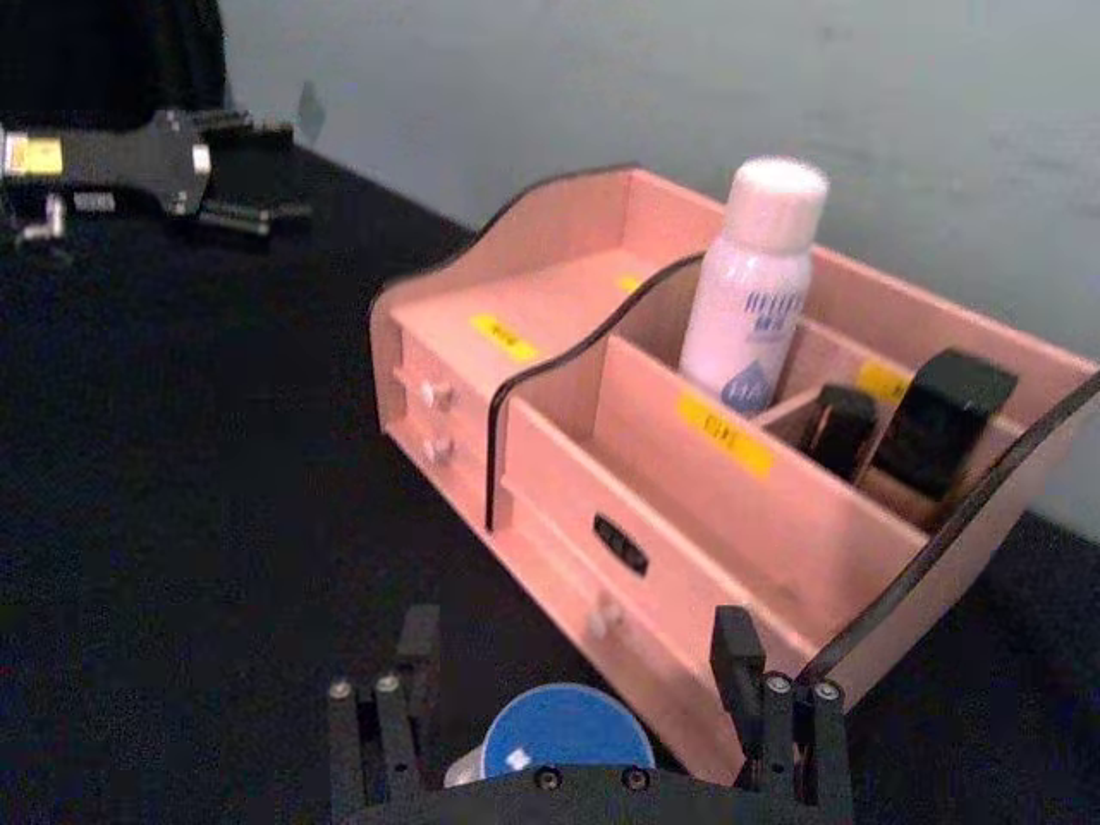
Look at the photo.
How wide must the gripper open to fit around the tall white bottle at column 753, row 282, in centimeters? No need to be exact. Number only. 4
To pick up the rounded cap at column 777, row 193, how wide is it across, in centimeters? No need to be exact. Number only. 3
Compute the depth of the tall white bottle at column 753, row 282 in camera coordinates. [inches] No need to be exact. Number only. 10
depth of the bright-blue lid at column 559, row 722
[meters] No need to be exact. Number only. 0.22
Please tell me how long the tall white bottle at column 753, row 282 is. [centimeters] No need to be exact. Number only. 10
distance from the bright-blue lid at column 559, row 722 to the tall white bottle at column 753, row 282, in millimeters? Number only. 175
